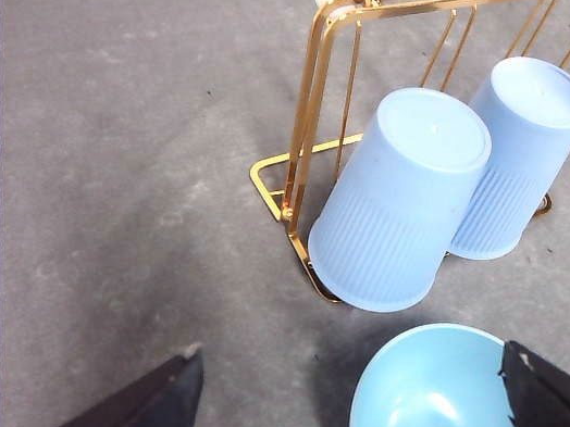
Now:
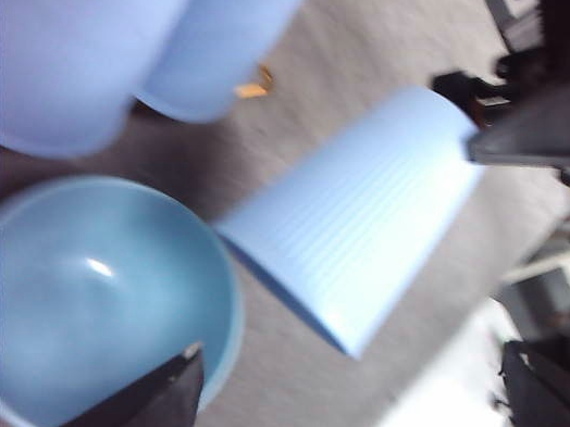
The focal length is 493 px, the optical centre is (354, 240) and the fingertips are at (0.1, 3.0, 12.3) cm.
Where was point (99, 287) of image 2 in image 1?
[439, 420]
